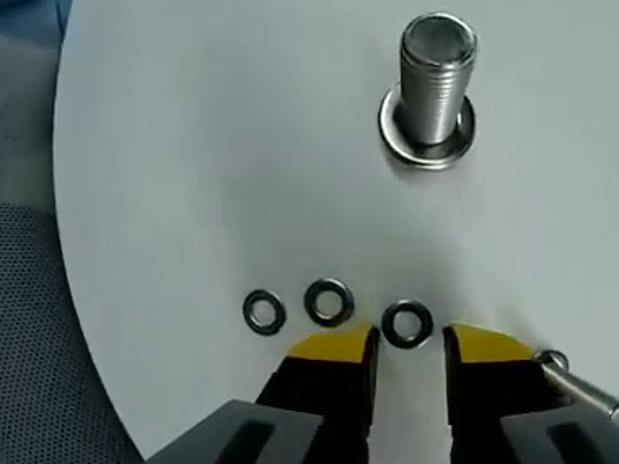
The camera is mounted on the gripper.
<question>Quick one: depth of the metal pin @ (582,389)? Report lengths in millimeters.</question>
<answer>74</answer>
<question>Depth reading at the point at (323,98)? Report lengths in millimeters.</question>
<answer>145</answer>
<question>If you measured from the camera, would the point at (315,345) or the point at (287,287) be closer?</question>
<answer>point at (315,345)</answer>
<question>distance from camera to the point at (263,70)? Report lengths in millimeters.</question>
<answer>155</answer>
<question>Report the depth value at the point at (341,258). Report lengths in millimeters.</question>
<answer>136</answer>
